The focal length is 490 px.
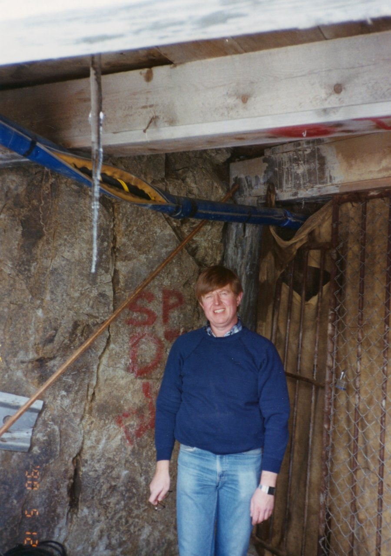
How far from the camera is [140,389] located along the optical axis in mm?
3475

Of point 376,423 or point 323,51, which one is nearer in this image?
point 323,51

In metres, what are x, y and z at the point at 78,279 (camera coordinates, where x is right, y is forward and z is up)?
(-0.75, 3.19, -0.01)

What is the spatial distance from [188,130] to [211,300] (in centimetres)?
90

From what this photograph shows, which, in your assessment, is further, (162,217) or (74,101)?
(162,217)

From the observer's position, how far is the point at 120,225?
3414 mm

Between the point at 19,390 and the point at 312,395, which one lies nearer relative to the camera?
the point at 19,390

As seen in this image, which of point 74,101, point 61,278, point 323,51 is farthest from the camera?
point 61,278

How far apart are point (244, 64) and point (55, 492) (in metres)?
2.68

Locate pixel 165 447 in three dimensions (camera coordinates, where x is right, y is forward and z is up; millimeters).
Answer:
(-162, 2646, -911)

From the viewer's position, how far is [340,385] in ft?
10.8

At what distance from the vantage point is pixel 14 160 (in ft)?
8.50

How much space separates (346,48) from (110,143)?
1179 mm

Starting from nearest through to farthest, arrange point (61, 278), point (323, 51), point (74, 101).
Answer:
point (323, 51), point (74, 101), point (61, 278)

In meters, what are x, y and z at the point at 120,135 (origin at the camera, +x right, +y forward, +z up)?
(-0.37, 2.46, 0.71)

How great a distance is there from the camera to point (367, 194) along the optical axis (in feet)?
10.9

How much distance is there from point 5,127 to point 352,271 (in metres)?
2.40

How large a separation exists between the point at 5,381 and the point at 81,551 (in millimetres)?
1249

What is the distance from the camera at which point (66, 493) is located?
123 inches

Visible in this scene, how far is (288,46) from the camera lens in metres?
2.12

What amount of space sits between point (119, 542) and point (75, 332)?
1.47 meters

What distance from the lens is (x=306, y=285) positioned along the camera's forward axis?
12.3 ft

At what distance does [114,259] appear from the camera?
3.38 m
